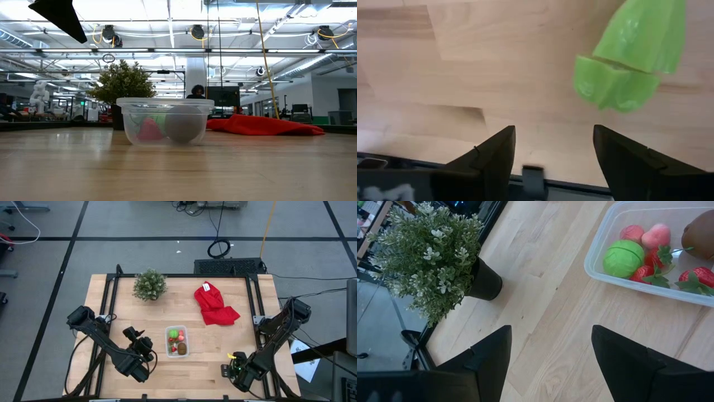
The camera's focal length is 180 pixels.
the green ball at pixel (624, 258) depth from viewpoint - 0.228 m
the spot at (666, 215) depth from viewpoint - 0.231 m
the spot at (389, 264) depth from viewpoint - 0.253 m
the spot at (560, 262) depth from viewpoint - 0.336 m
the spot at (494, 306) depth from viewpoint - 0.400 m
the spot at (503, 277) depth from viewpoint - 0.413 m
